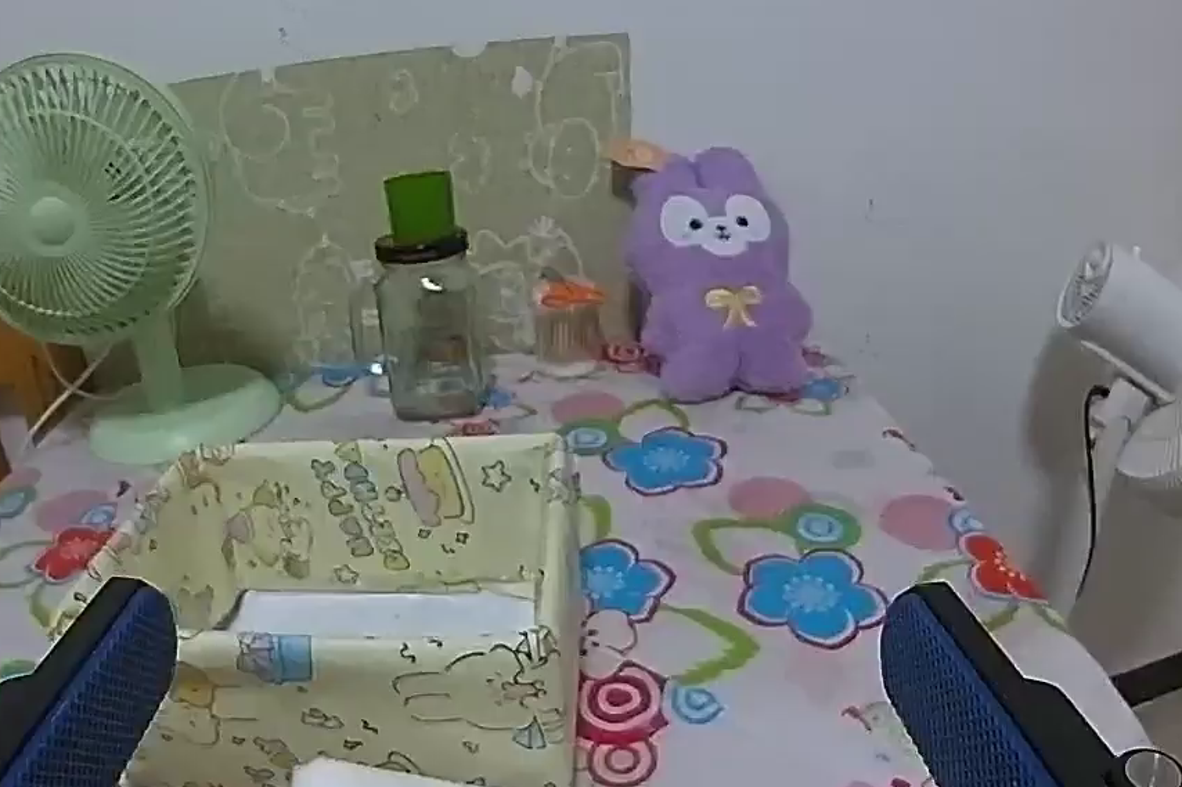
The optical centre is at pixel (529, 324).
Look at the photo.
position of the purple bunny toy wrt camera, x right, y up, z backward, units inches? (5.6, 3.2, -26.0)
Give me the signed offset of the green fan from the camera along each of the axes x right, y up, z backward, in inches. (-12.0, 4.2, -20.1)
